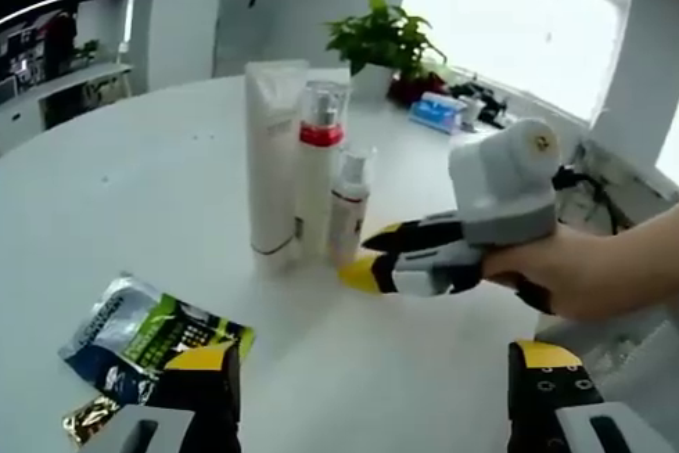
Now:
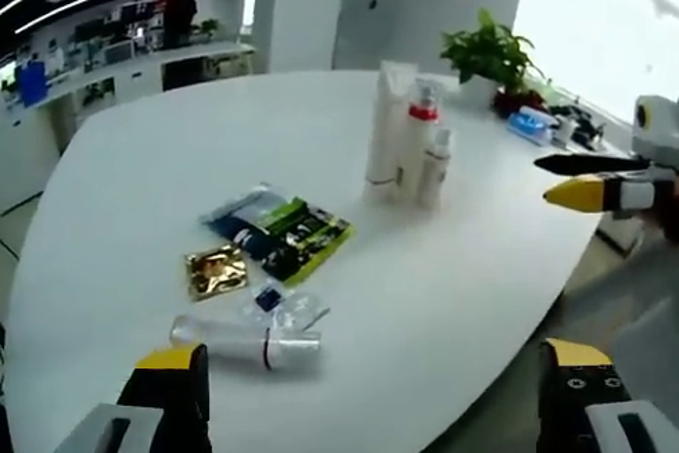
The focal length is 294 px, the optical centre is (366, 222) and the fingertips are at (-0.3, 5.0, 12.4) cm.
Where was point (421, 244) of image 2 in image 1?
[343, 325]
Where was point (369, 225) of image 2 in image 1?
[270, 318]
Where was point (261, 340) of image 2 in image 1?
out of view
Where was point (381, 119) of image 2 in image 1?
[260, 155]
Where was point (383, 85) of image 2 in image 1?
[253, 97]
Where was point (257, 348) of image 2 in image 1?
out of view
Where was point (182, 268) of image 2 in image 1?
[66, 438]
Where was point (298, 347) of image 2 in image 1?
out of view
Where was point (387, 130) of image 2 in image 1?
[271, 172]
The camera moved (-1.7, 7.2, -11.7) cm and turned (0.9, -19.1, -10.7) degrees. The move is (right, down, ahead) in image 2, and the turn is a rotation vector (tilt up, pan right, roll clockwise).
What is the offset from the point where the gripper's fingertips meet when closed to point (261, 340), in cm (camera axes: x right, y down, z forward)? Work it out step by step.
Same point in image 1: out of view, so can't triangulate
Depth by eye ≈ 19.2 cm
Right of the camera ≈ -7.6 cm
Down from the camera ≈ 8.6 cm
From the fingertips = (right, down, depth) − fingertips = (-7.6, 8.6, 19.2) − (-0.3, 5.0, 12.4) = (-7.3, 3.6, 6.8) cm
Is that point where the fingertips would close? no
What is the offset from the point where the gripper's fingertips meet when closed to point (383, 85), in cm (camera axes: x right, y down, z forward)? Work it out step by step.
Same point in image 1: (253, 97)
Lens distortion: too large to triangulate
Depth by eye ≈ 29.5 cm
Right of the camera ≈ 1.8 cm
Down from the camera ≈ -14.9 cm
From the fingertips = (right, down, depth) − fingertips = (1.8, -14.9, 29.5) − (-0.3, 5.0, 12.4) = (2.1, -19.9, 17.1) cm
Is that point where the fingertips would close? no
